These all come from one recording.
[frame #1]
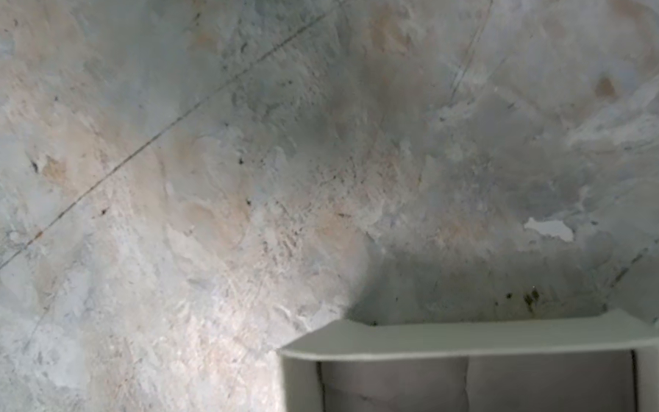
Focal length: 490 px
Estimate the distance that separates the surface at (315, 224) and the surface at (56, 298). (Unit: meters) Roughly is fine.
roughly 0.08m
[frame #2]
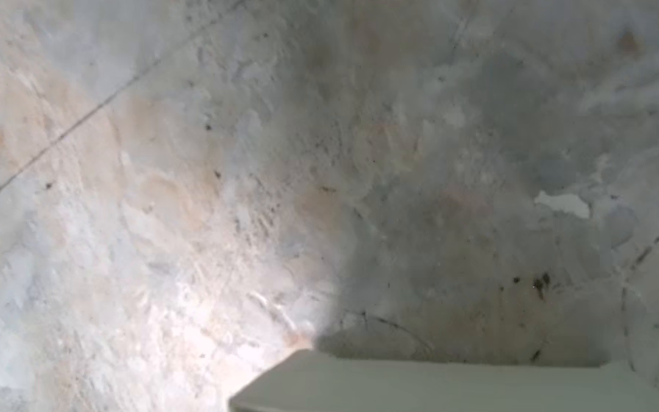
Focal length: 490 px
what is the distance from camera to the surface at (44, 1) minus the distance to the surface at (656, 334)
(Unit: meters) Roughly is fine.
roughly 0.04m
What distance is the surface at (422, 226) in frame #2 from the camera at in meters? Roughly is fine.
roughly 0.11m
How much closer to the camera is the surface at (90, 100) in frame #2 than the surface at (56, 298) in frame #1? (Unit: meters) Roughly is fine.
0.03m
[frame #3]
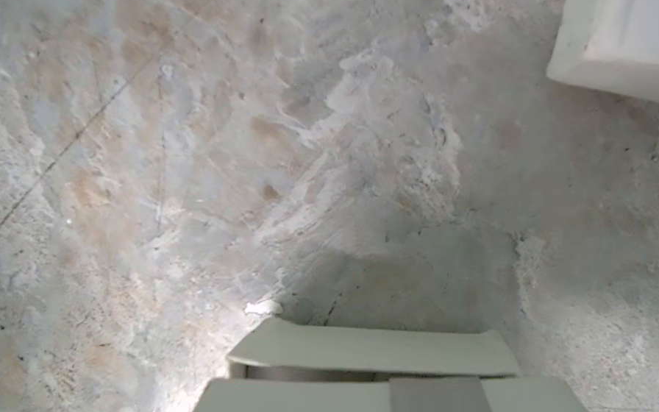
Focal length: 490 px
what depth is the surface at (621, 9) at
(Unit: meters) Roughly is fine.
roughly 0.10m
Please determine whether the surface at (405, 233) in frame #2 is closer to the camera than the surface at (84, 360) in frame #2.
yes
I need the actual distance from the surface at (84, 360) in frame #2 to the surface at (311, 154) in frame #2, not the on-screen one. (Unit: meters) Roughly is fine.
roughly 0.08m
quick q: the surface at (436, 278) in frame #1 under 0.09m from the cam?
no
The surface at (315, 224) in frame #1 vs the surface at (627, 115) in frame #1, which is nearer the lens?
the surface at (627, 115) in frame #1
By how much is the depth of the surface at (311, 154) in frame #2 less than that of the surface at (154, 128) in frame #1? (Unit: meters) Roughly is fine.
0.03m
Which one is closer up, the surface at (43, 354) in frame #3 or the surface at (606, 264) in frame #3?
the surface at (606, 264) in frame #3
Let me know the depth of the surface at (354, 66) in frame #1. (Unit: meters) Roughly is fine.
roughly 0.13m
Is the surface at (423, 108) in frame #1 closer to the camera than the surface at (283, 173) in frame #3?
yes
